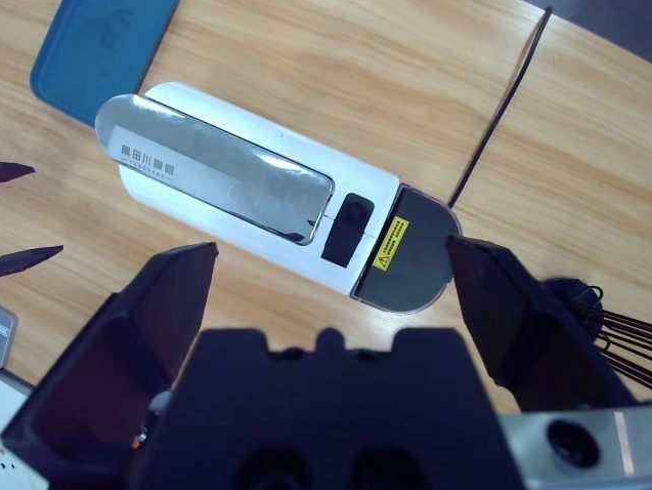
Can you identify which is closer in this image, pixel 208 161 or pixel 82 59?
pixel 208 161

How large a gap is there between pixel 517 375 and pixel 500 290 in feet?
0.076

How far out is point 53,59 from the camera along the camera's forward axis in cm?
45.2

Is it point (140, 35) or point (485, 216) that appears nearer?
point (485, 216)

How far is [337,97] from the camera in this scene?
41.7 centimetres

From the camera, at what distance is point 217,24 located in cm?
42.8

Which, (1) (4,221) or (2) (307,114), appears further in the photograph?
(1) (4,221)

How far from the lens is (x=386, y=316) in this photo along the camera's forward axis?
0.420 meters

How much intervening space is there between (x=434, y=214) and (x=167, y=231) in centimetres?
37.4

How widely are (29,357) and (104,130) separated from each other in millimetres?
486

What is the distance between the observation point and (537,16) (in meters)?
0.388

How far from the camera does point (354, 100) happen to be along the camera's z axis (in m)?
0.415

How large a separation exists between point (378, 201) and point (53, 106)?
529 millimetres

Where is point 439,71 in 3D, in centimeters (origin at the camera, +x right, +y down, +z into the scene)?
(14.8, -22.6, 40.3)

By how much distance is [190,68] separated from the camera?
43.4 cm

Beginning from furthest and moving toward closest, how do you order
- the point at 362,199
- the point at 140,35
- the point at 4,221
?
the point at 4,221 → the point at 140,35 → the point at 362,199

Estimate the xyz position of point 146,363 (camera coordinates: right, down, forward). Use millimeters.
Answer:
(-47, 31, 79)

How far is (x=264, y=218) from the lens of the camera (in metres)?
0.209

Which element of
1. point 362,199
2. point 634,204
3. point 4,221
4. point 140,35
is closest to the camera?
point 362,199

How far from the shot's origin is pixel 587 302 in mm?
381

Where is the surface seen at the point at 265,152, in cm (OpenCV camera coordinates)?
(-4.1, -6.2, 20.8)

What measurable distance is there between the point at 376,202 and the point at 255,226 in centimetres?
8.4

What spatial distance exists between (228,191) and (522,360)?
18.9 cm
